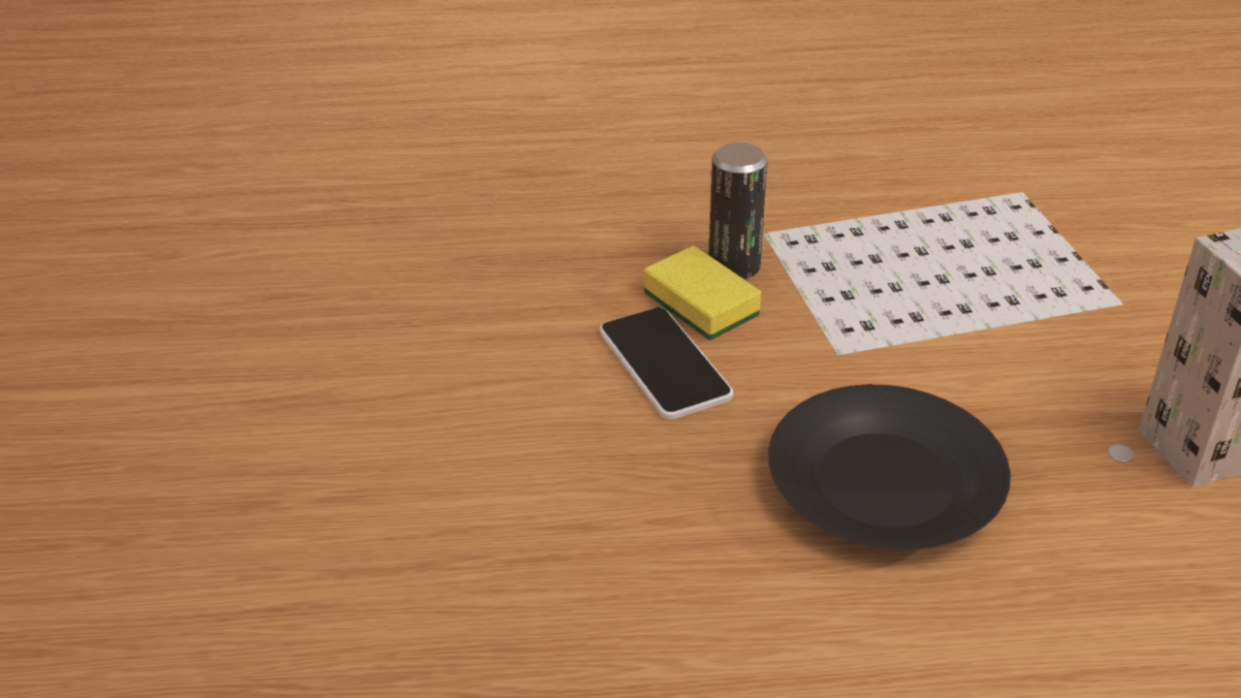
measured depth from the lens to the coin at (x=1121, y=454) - 1.21 m
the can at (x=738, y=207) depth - 1.36 m
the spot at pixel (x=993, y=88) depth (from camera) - 1.72 m
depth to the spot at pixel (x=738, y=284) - 1.36 m
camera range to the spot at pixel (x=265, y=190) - 1.56 m
